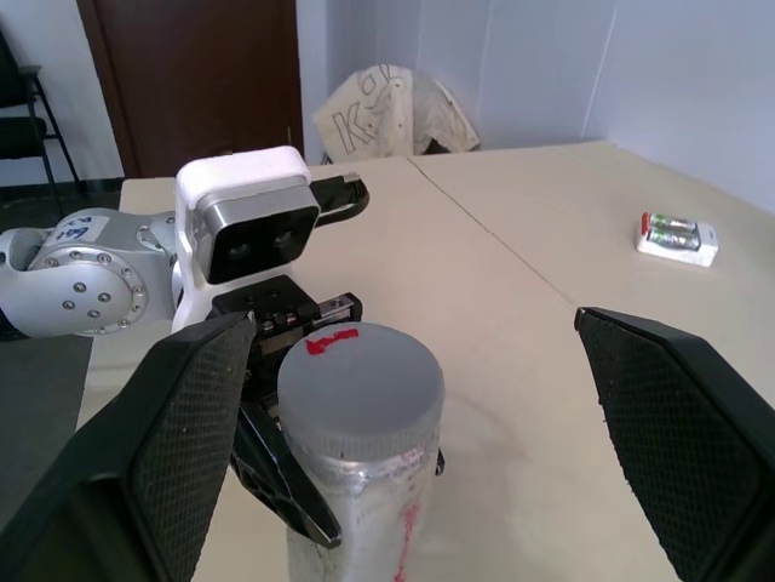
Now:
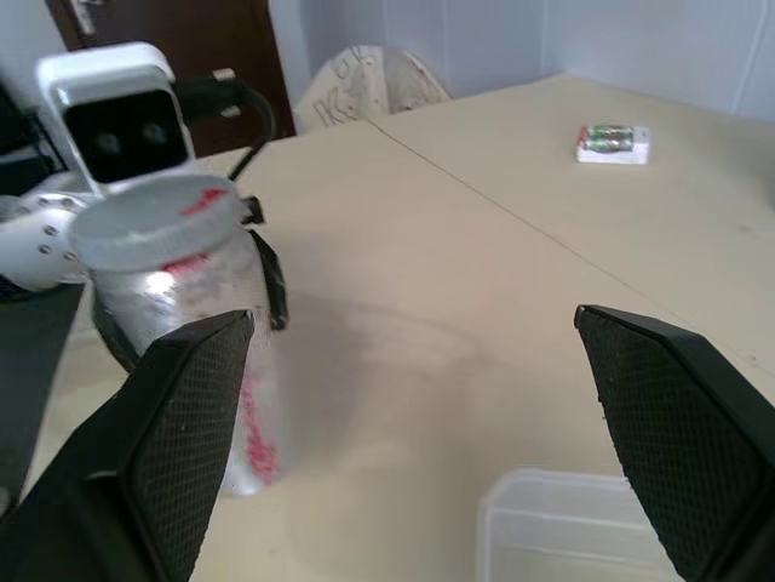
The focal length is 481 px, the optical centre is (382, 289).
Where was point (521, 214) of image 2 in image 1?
hidden
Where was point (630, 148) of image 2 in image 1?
[696, 248]
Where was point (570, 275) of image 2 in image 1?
hidden
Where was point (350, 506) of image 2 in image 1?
out of view
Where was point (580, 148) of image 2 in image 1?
[644, 238]
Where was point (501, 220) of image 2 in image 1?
[566, 314]
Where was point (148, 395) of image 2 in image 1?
on the gripper
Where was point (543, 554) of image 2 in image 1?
out of view
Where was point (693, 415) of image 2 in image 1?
on the gripper
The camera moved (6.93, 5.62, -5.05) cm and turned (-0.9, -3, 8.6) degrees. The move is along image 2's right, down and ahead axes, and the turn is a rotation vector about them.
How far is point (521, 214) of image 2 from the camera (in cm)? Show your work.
Match in image 1: hidden, so can't triangulate
Estimated depth ~ 46.5 cm
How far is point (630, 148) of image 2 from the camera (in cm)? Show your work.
Match in image 1: (696, 248)
Lens distortion: small
With the camera's turn undone = (696, 248) rotated by (0.9, 3, -8.6) degrees = (723, 189)
Disparity in x = 723 - 630 = 93 px
Pixels from centre = 723 - 382 = 341 px
Depth = (focal length * move right - pixels from centre * move ahead) / disparity = (481 * 6.93 - 341 * (-5.05)) / 93 = (3333.33 - (-1722.05)) / 93 = 5055.38 / 93 = 54.4 cm
